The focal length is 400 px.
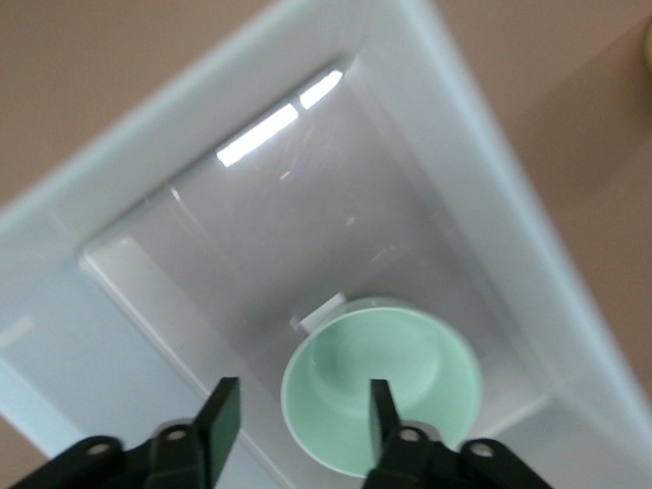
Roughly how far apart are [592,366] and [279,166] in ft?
0.707

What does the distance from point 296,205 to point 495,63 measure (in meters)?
0.154

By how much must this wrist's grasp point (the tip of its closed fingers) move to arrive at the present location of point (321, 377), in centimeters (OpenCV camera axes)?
(0.5, 3.4, 13.0)

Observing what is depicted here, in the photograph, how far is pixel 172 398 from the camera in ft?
0.934

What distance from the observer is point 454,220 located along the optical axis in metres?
0.270

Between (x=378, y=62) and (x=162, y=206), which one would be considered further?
(x=162, y=206)

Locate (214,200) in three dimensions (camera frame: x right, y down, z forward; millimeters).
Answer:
(-75, -32, 257)

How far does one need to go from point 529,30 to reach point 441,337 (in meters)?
0.206

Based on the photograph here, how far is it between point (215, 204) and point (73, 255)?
10.1cm

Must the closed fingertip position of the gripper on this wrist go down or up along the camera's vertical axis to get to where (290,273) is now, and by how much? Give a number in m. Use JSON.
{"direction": "up", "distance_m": 0.045}

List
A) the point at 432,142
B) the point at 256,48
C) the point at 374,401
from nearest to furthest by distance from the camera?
the point at 374,401 < the point at 256,48 < the point at 432,142

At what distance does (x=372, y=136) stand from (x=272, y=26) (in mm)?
95

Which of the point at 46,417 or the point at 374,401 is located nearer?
the point at 374,401

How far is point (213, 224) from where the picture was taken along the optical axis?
0.262 m

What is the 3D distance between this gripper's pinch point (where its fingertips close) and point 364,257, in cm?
12.8

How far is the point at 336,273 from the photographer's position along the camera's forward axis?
0.275 metres

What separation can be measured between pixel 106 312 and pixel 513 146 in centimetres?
29.8

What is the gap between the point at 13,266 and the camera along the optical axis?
0.227 meters

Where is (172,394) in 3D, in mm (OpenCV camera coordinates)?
(-114, 106, 285)

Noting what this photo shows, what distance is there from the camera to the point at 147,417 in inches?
10.91

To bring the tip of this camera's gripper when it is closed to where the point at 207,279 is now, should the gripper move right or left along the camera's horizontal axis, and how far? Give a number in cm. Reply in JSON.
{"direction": "left", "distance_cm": 7.3}

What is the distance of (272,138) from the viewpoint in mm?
249

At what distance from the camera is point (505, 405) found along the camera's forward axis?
12.22 inches

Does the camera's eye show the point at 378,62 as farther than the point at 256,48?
Yes

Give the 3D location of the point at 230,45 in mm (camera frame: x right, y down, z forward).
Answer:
(-59, -121, 234)

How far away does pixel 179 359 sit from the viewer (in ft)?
0.938

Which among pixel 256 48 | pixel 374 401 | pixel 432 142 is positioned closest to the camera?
pixel 374 401
